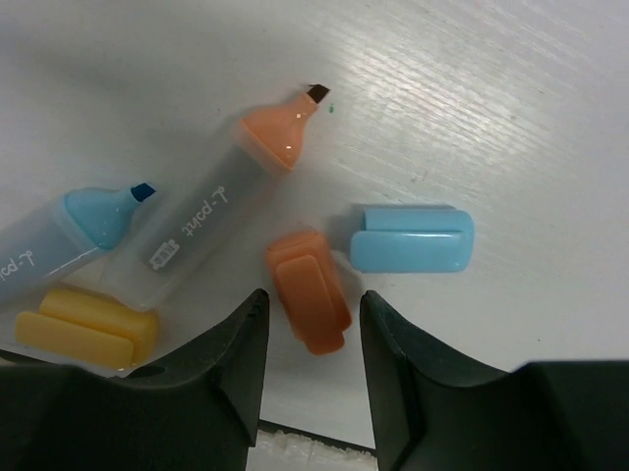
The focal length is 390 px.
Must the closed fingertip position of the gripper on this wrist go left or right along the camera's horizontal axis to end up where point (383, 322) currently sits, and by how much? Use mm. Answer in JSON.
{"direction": "right", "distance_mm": 20}

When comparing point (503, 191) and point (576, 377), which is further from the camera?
point (503, 191)

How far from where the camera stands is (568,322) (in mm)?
163

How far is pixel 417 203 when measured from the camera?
14.1cm

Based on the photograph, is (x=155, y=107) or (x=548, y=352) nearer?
(x=155, y=107)

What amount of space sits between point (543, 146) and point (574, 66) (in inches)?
1.06

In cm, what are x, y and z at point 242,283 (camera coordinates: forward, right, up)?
(14.8, -3.0, -1.7)

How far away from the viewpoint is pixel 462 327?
0.528 ft

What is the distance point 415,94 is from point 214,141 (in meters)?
0.068

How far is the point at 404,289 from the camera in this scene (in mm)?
153

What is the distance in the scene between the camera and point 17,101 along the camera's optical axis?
122mm

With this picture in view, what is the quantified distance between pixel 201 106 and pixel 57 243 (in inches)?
2.63

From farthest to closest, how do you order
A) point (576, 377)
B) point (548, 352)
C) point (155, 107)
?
1. point (548, 352)
2. point (155, 107)
3. point (576, 377)

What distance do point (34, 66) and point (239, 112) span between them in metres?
0.064

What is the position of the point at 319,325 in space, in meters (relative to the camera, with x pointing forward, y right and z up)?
(0.141, 0.000, -0.032)

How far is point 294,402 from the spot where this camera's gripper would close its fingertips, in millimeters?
55

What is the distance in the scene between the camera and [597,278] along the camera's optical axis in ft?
0.513

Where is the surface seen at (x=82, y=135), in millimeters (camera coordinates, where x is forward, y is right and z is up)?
(126, -78, 34)

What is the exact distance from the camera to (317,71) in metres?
0.124

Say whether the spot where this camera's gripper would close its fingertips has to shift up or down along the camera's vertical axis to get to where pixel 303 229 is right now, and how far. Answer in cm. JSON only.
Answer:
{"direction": "up", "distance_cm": 2.7}

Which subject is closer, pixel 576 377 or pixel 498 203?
pixel 576 377

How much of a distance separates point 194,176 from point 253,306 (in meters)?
0.047

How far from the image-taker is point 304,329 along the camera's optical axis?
0.141 metres

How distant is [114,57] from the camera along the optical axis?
11.9 centimetres

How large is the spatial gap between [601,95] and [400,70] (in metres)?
0.071

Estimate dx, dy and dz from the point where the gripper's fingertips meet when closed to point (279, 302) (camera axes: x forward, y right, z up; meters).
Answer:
(0.004, -0.014, -0.002)

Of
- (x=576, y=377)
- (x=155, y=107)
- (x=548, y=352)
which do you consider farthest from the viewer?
(x=548, y=352)
